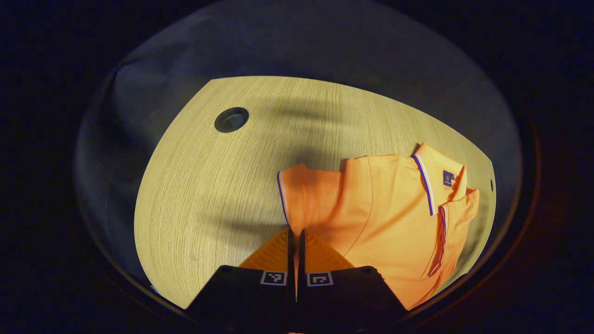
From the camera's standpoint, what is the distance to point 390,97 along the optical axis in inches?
9.14

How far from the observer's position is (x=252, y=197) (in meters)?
0.151

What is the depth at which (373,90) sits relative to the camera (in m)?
0.231

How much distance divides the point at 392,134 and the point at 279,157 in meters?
0.171

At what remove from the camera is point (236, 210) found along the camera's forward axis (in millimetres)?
145

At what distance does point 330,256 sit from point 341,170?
4.19 inches

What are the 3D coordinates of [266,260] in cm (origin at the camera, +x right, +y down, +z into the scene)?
(-2.3, 7.4, 8.6)

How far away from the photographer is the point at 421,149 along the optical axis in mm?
167

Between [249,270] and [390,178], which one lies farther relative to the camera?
[390,178]

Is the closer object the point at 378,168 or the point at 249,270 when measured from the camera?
the point at 249,270

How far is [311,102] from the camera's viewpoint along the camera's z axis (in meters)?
0.206

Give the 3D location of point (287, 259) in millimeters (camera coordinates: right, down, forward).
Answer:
(-8, 74, 91)

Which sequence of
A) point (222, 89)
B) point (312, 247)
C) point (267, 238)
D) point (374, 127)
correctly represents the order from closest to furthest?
point (312, 247) → point (267, 238) → point (374, 127) → point (222, 89)

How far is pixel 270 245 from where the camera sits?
11.0 cm

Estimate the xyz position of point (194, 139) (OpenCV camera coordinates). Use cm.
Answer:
(-15.8, -5.4, 18.2)

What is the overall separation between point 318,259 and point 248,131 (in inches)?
7.19

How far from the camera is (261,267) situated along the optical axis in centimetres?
7.7

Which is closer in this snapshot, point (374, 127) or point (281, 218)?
point (281, 218)

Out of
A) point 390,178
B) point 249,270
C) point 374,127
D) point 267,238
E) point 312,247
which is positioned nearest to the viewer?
point 249,270

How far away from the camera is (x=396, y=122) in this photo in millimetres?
197

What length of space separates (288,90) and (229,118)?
0.111m

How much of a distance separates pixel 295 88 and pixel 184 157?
220 mm

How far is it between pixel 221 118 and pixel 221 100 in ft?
0.190
